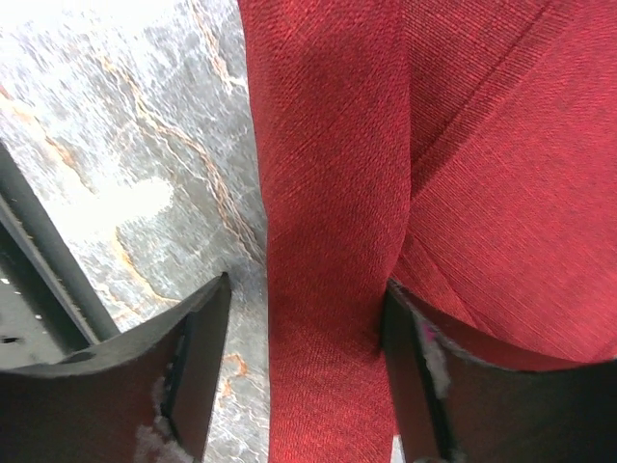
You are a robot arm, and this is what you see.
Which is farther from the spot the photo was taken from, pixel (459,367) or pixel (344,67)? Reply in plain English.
Between pixel (459,367) and pixel (344,67), the more distant from the lens is pixel (344,67).
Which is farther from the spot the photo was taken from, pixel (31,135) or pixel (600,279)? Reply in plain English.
Between pixel (31,135) and pixel (600,279), the more distant from the lens is pixel (600,279).
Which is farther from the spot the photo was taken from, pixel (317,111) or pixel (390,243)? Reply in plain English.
Between pixel (317,111) and pixel (390,243), the more distant from the lens is pixel (390,243).
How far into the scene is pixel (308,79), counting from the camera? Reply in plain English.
In camera coordinates, pixel (308,79) has a depth of 9.6cm.
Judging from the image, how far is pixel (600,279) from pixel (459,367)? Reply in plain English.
Straight-line distance, pixel (600,279) to pixel (459,367): 15.9cm.
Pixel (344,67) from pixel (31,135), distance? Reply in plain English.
In the real scene, pixel (344,67) and pixel (31,135) are separated by 10.2cm, point to point.
